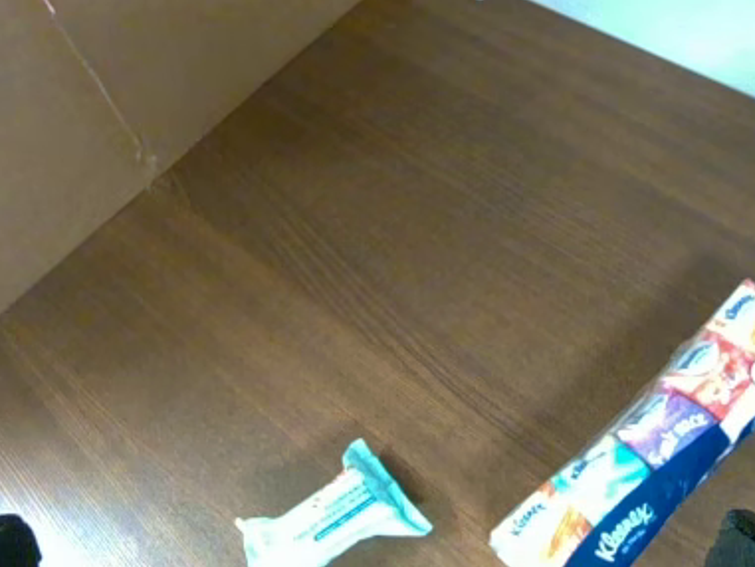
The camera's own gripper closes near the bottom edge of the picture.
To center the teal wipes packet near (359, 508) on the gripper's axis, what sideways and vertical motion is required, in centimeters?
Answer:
2.6 cm left, 23.4 cm down
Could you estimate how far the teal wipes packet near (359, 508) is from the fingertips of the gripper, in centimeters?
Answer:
35.5 cm
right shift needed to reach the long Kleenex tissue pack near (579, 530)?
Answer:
Yes
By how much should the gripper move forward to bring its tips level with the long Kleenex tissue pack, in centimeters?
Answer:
23.4 cm
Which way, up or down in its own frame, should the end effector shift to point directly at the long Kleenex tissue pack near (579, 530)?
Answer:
Down
